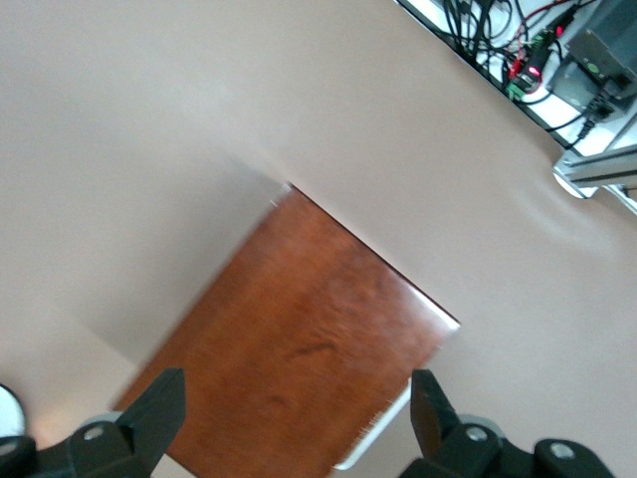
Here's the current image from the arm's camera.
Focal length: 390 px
Which one is deeper in the image, point (605, 57) or point (362, 342)? Tell me briefly.
Point (605, 57) is further away.

Determine whether point (184, 322) or point (175, 261) is closer to the camera. Tell me briefly.
Point (184, 322) is the nearer one.

Could you tell me how far apart point (184, 322) and point (474, 231) really are? Tell me briefly.
Close to 47.7cm.

